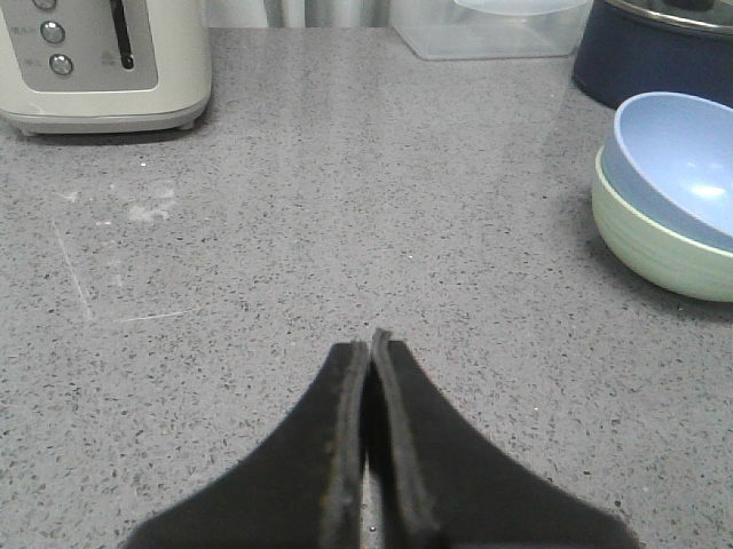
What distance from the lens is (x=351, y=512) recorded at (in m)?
0.07

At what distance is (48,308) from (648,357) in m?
0.31

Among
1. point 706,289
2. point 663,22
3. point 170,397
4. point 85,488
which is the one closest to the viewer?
point 85,488

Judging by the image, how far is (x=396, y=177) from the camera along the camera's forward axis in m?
0.41

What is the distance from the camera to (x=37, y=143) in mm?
411

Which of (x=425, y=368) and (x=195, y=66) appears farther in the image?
(x=195, y=66)

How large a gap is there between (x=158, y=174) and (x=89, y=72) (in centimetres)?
7.7

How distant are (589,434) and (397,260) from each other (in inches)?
5.54

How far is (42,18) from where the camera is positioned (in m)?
0.35

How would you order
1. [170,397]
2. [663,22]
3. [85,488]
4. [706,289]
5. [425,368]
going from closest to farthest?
[85,488]
[170,397]
[425,368]
[706,289]
[663,22]

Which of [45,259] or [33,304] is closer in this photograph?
[33,304]

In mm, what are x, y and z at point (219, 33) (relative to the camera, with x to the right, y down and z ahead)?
(-159, -232, 608)

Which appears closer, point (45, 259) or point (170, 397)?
point (170, 397)

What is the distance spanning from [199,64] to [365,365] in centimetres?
36.2

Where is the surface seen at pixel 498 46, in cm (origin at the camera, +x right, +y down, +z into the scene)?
(13.9, -21.5, 59.9)

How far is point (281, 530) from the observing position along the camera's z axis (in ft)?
0.19

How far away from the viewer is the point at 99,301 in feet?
0.97

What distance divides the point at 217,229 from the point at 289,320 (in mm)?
91

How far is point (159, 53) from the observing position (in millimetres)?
381

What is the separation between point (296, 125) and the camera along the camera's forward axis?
465 millimetres

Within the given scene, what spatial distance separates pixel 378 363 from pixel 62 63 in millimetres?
356

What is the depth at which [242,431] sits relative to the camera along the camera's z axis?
24.5 cm

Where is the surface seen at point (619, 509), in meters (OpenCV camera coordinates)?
(0.103, 0.106, 0.231)
